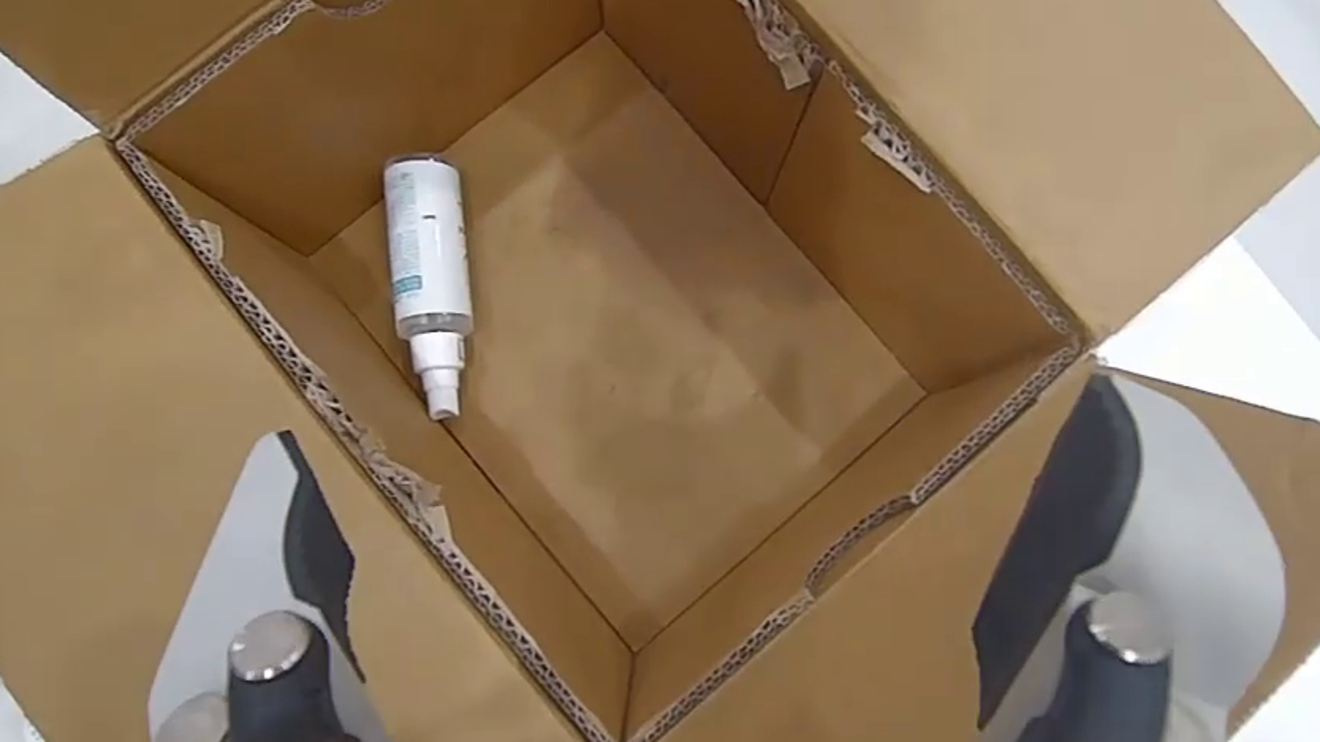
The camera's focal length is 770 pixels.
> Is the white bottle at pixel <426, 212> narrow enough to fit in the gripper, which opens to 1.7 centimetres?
No.
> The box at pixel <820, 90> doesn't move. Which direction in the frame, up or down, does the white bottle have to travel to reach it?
Up.
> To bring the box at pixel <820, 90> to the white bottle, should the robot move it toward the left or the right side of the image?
Left.
